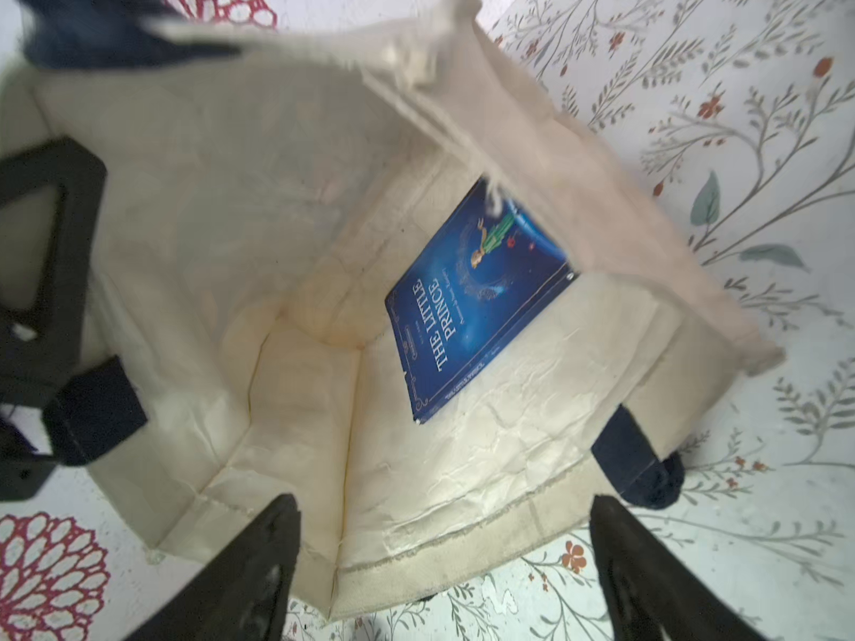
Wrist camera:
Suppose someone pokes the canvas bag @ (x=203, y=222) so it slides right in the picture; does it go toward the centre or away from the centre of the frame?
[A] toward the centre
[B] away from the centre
A

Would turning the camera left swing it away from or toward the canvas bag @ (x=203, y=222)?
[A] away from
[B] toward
B

